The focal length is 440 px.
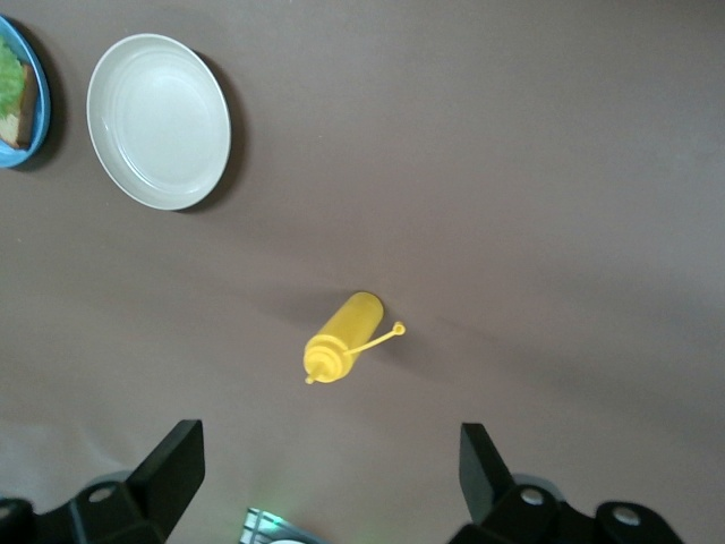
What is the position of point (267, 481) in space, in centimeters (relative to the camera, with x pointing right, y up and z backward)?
(-15.0, -31.9, -67.0)

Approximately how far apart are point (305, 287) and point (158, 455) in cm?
43.5

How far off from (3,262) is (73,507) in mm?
772

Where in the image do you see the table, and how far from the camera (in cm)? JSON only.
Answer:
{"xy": [330, 465], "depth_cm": 63.0}

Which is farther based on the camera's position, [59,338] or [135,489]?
[59,338]

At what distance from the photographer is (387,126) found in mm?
475

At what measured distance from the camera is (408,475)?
0.599 meters

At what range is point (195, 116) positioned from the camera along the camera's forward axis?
52.3 cm

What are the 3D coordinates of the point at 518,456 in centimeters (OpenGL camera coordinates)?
(19.1, -22.8, -54.6)

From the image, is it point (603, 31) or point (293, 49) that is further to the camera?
point (293, 49)

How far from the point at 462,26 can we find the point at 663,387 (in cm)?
43.7

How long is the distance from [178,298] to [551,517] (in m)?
0.601

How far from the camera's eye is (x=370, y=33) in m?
0.453

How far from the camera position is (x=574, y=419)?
1.682 ft

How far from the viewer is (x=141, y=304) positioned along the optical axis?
25.05 inches

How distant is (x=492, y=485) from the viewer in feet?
0.371

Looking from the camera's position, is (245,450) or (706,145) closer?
(706,145)

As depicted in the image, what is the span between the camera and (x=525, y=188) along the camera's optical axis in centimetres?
45.7
